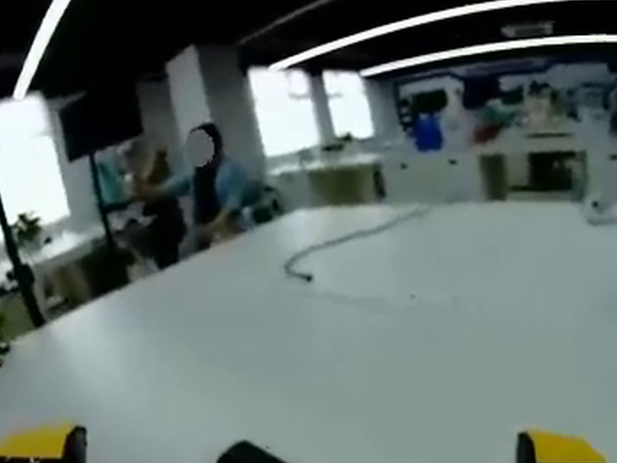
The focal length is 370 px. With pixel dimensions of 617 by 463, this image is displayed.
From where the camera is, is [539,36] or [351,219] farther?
[539,36]

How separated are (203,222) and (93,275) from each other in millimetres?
940

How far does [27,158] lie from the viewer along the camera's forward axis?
3.05m

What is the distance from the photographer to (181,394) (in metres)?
0.38

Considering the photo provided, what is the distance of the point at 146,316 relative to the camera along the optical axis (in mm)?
627

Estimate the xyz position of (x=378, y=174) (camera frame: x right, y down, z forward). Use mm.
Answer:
(604, -490, 3177)

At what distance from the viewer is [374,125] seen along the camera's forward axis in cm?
593.5

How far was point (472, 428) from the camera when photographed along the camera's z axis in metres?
0.26

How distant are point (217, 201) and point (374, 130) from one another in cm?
424.7

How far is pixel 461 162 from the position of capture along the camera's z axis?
240.5 centimetres

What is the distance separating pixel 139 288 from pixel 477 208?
0.86 meters

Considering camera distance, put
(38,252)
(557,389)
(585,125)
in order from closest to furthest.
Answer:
(557,389) → (38,252) → (585,125)

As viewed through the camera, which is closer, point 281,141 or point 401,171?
point 401,171

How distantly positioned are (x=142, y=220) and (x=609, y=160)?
298.4 centimetres

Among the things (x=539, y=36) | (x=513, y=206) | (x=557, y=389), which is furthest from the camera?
(x=539, y=36)

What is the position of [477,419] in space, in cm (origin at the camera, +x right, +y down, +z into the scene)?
(14.3, 15.5, 26.3)

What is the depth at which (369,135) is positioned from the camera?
5.95 m

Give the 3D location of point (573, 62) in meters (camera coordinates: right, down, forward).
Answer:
(3.755, -2.432, 3.946)

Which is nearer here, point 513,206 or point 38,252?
point 513,206

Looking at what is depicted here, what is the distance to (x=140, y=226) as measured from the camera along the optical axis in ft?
7.04

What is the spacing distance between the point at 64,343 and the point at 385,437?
590 mm

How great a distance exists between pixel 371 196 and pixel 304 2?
208.9cm

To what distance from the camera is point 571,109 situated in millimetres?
4207
